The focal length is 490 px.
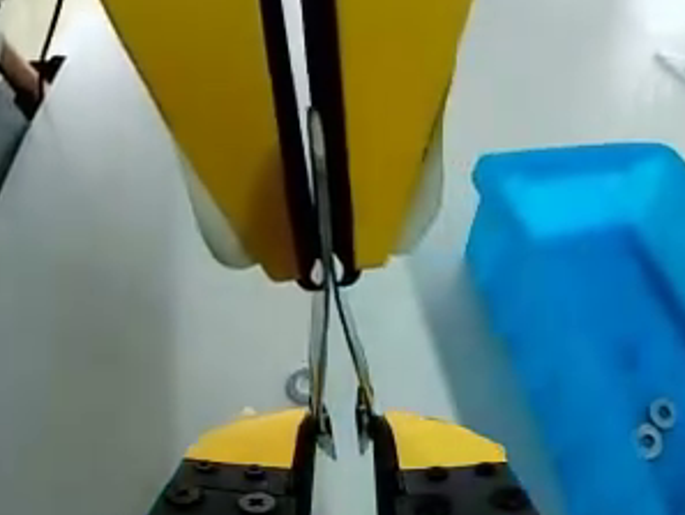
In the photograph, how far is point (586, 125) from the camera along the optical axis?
30.3 centimetres

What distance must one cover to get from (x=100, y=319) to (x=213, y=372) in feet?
0.19

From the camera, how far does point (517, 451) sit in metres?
0.16

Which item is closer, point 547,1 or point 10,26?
point 547,1

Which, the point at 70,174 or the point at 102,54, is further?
the point at 102,54

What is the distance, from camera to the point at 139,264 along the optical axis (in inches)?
8.37

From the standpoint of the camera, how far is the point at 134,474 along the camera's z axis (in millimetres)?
152

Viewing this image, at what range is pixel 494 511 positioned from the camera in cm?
7.1

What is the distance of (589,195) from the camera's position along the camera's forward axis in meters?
0.21

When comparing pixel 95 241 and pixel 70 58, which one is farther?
pixel 70 58

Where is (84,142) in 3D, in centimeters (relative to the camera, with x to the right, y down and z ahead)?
(-16.2, -6.8, 26.8)

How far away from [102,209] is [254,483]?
19.9 centimetres

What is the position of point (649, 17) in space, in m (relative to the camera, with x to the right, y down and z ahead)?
(0.403, -0.300, 0.487)

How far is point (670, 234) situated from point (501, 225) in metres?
0.11

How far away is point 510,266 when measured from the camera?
6.95 inches

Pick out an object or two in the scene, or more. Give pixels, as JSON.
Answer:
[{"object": "tweezers", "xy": [319, 324]}]

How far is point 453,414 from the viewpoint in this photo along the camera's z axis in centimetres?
17.5

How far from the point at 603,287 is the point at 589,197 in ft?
0.15
